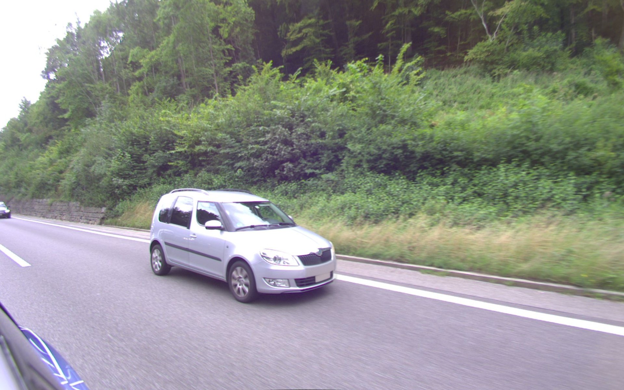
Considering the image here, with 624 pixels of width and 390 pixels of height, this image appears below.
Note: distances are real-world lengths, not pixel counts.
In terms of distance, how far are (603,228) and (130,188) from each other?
67.2ft

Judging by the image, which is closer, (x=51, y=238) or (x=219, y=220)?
(x=219, y=220)

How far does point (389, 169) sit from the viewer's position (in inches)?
458

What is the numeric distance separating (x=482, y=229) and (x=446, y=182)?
2514 millimetres

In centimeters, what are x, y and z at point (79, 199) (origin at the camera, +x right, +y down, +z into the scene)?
(-1591, 35, 2262)

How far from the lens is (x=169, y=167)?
19682 millimetres

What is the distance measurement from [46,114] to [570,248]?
242 feet

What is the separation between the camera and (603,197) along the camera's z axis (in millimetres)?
7501

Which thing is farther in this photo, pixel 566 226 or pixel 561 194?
pixel 561 194

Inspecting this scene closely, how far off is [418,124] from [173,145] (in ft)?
46.0

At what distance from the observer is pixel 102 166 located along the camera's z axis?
1951 centimetres

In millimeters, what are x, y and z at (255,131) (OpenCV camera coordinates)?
(-2643, -3129, 16643)

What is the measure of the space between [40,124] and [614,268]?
6924cm

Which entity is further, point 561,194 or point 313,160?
point 313,160

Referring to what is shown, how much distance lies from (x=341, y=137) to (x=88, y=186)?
17738mm

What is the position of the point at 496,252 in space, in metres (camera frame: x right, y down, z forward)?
(3.46, 1.05, 5.94)

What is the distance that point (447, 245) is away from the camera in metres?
6.59

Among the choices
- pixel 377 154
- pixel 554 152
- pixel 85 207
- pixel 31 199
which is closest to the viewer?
pixel 554 152

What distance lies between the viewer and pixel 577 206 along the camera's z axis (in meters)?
7.49

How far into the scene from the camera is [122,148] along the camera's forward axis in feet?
65.7

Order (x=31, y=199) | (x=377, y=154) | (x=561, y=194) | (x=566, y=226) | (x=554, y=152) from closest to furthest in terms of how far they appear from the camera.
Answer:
(x=566, y=226) < (x=561, y=194) < (x=554, y=152) < (x=377, y=154) < (x=31, y=199)

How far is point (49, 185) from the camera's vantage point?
30281 millimetres

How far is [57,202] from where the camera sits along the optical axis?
26.6 meters
